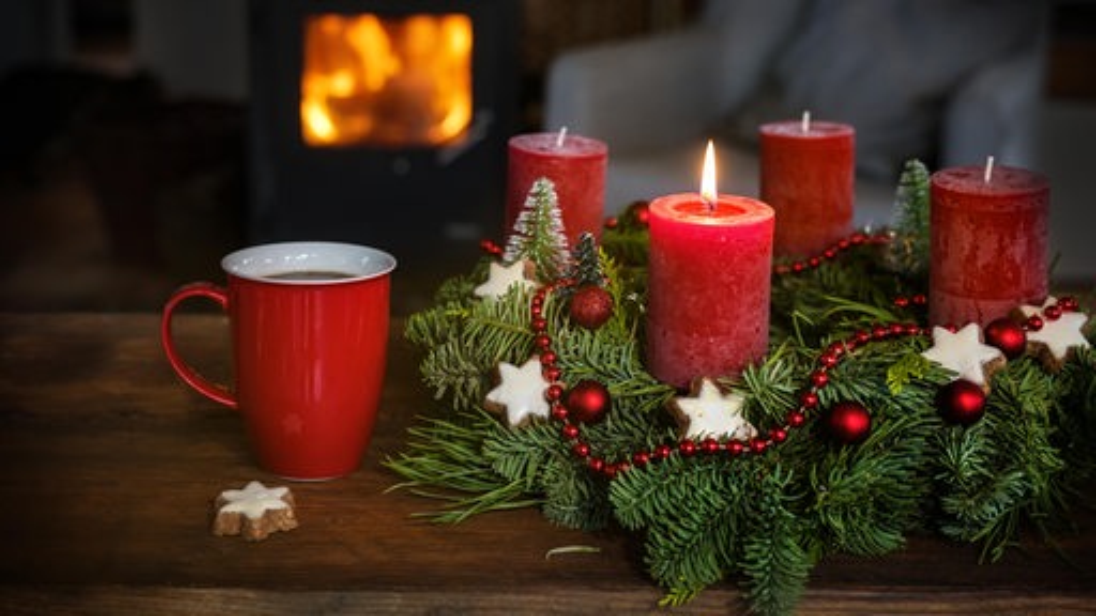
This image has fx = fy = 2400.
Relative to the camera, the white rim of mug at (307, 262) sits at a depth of 1.3 m.
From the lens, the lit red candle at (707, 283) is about 1.2 m away.
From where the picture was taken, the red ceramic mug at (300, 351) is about 1.3 m away.
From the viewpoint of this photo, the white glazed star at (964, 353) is 1.3 m away.
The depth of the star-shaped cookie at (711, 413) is 1.2 m.
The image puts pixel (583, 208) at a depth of 1.4 m.
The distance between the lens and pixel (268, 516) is 1.2 m.
